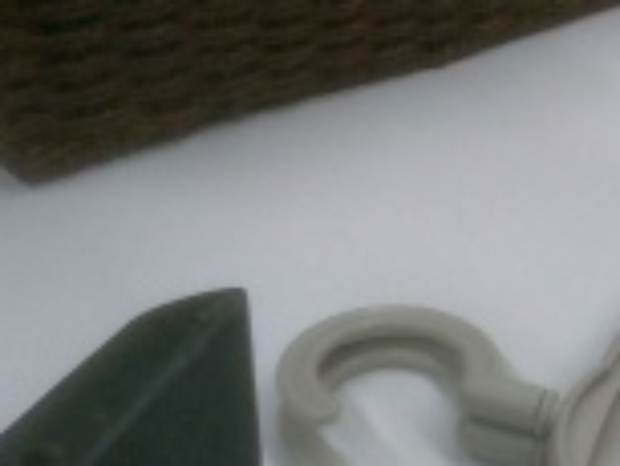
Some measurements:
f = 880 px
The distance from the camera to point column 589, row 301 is 29.3 centimetres.
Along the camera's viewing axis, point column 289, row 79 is 38.8 centimetres out.
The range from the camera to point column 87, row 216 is 35.1 centimetres.
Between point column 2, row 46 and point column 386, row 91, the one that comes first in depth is point column 2, row 46.
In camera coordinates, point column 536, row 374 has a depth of 27.0 centimetres.
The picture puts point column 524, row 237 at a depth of 32.2 centimetres.
